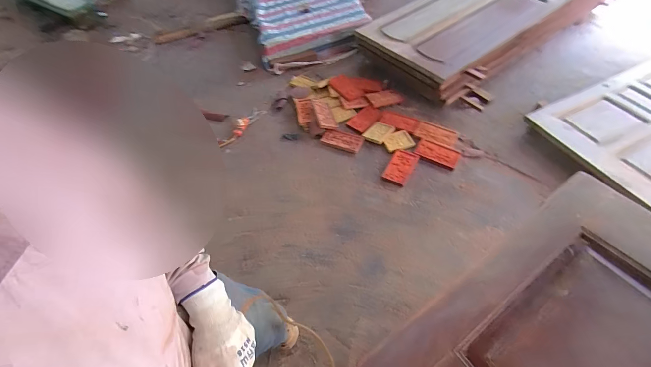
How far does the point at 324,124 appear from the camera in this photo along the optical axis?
190.6 centimetres

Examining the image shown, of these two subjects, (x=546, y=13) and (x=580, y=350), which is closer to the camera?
(x=580, y=350)

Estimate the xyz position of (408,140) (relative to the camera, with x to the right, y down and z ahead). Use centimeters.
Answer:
(51.4, -26.9, 179.6)

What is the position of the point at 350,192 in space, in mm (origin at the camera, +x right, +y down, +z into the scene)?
(140, 52, 1649)

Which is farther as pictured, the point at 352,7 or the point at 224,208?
the point at 352,7

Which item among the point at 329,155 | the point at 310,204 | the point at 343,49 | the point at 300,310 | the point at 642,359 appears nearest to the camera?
the point at 642,359

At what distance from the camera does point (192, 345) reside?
1.204ft

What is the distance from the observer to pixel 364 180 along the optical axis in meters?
1.69

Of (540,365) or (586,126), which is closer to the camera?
(540,365)

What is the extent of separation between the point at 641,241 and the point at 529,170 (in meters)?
1.25

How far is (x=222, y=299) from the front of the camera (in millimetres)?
385

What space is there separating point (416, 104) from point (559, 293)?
5.330ft

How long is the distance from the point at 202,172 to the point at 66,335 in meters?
1.78

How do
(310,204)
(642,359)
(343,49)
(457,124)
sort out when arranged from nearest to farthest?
(642,359), (310,204), (457,124), (343,49)

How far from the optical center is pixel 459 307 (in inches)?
23.84

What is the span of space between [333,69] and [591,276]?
2.08 m

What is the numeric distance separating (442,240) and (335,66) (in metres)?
1.61

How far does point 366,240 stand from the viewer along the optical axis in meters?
1.46

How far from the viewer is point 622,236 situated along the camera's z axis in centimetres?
66.9

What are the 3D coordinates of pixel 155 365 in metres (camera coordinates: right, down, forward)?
(-0.136, 0.146, 0.232)

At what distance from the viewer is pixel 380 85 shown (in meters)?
2.15

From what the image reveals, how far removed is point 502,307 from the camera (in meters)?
0.60

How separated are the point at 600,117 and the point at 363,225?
5.216 feet
